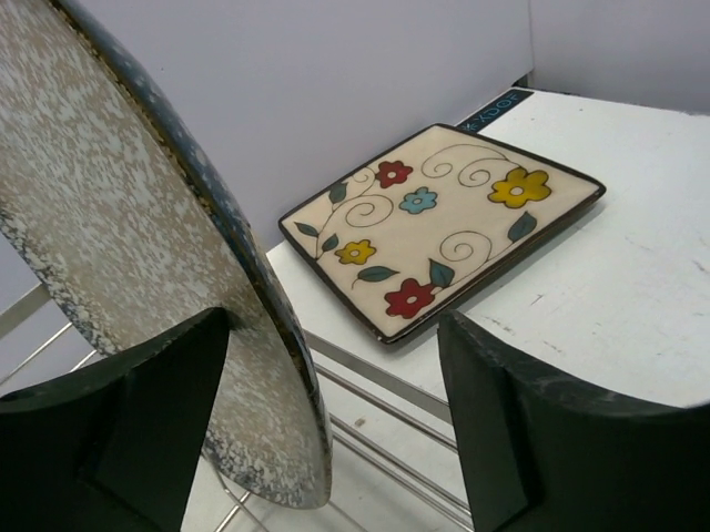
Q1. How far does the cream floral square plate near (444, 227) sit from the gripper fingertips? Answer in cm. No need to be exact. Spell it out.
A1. Twenty-four centimetres.

